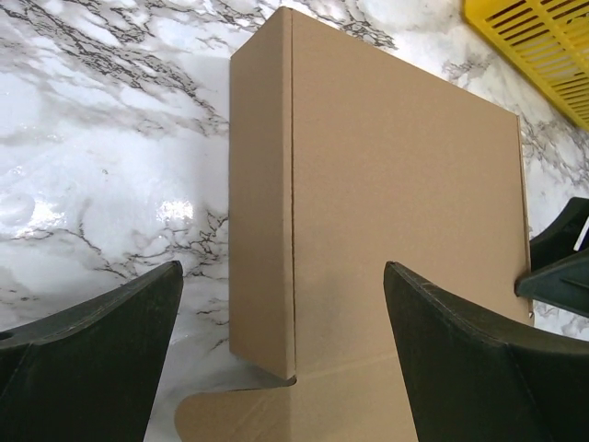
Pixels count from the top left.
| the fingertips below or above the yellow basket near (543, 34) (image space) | below |
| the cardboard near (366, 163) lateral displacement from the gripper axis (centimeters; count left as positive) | -4.5 |
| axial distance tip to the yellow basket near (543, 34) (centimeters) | 33.3 |
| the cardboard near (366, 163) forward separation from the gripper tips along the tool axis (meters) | 0.075 |
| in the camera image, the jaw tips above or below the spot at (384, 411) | above |
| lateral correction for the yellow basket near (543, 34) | right |
